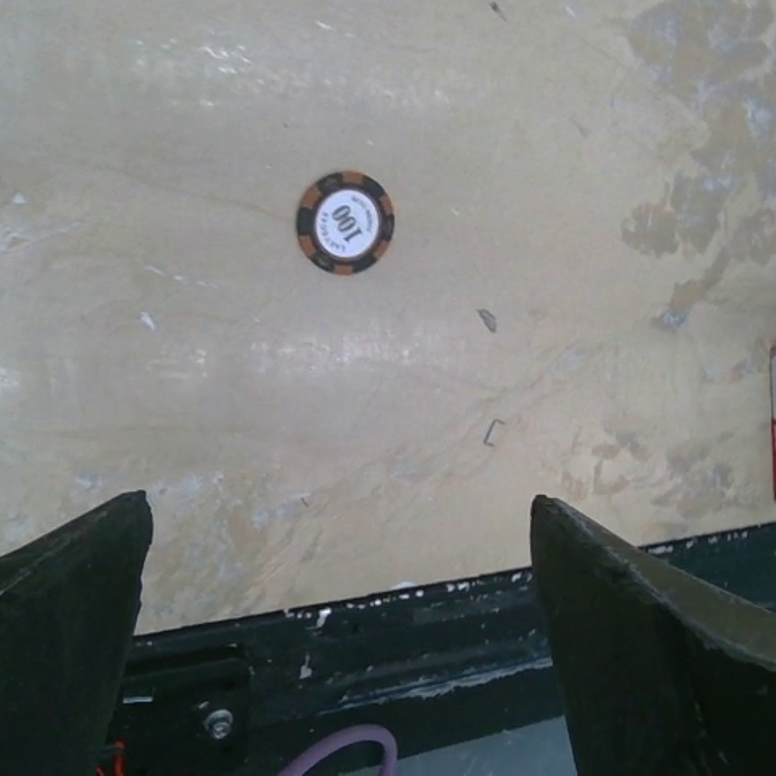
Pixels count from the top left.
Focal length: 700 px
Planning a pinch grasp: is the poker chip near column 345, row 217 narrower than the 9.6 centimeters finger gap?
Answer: Yes.
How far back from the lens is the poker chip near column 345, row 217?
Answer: Approx. 271 millimeters.
